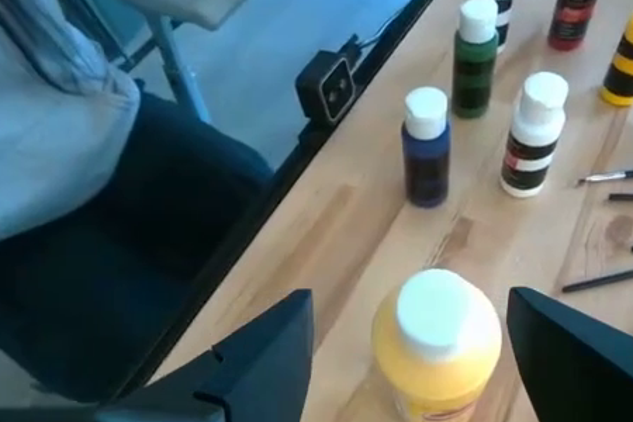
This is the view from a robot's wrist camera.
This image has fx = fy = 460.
Q: If the true camera distance of the white-capped bottle at pixel (540, 118) were mistakenly recorded as the distance of the yellow bottle at pixel (438, 327), would the recorded value for the yellow bottle at pixel (438, 327) be too high or too low?
A: too high
Q: To make the white-capped bottle at pixel (540, 118) bump the yellow bottle at pixel (438, 327) by a sideways shove, should the shove go rightward or leftward, as the camera sees it?
A: leftward
Q: If the white-capped bottle at pixel (540, 118) is ranked as more distant from the camera than the yellow bottle at pixel (438, 327), is that ranking wrong or correct?
A: correct
Q: To avoid crossing, the arm entering from the image's right edge should take which object, the white-capped bottle at pixel (540, 118) or the yellow bottle at pixel (438, 327)?
A: the white-capped bottle
Q: Reading the picture downward from its upper edge, which comes last, the white-capped bottle at pixel (540, 118) or the yellow bottle at pixel (438, 327)?
A: the yellow bottle
